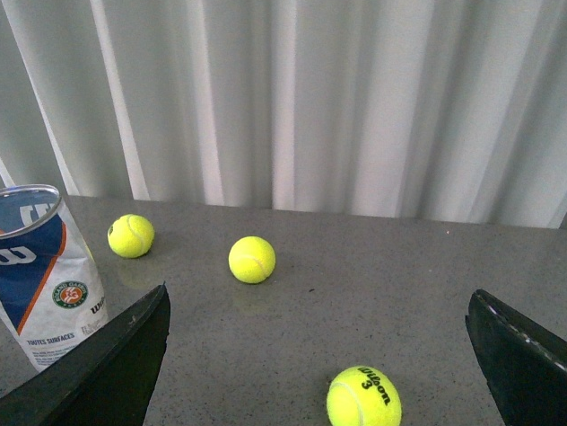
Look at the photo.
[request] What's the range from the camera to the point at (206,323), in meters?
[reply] 0.457 m
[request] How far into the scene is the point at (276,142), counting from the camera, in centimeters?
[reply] 65.3 cm
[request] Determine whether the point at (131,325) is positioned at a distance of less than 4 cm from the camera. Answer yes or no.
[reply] no
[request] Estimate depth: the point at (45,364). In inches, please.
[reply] 13.5 in
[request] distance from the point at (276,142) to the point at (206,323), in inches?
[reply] 13.6 in
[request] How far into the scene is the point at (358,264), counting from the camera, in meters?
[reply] 0.568 m
